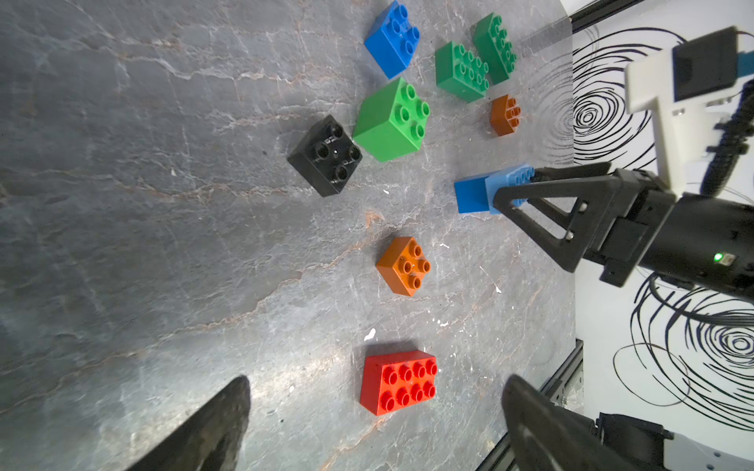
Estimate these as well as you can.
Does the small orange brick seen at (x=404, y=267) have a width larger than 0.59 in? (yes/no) yes
